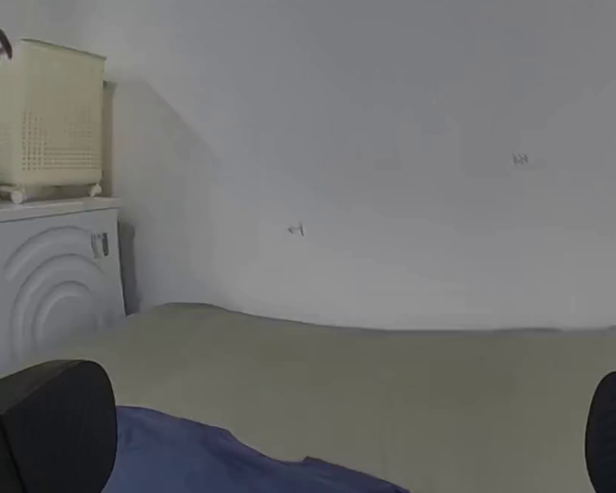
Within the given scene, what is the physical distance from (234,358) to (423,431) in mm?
472

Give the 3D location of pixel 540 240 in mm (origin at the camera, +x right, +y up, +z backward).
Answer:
(623, 0, -1034)

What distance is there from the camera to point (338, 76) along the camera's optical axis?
1.136 metres

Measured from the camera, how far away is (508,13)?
3.127ft

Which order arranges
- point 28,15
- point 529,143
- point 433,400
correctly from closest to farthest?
point 433,400, point 529,143, point 28,15

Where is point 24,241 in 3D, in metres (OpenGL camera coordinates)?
(-0.737, -0.017, -0.958)

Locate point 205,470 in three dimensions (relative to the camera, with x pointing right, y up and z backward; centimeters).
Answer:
(-14.5, -31.3, -53.5)

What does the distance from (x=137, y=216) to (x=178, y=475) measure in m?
1.084

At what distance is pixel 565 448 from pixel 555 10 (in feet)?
3.551

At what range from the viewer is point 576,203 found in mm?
987

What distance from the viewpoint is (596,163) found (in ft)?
3.120

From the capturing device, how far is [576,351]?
2.795 feet

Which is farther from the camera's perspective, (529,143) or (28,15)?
(28,15)

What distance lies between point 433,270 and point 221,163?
71.6 centimetres

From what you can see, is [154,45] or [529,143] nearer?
[529,143]

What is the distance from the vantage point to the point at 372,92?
111.5 cm

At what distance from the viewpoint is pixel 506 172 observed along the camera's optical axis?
1.036m

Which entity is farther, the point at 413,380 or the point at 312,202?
the point at 312,202

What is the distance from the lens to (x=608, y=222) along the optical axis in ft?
3.170

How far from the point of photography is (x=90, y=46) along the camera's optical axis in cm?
141.8

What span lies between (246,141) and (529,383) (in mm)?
1005

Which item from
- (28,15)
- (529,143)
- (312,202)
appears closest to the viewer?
(529,143)

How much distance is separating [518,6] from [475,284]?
79.4 cm
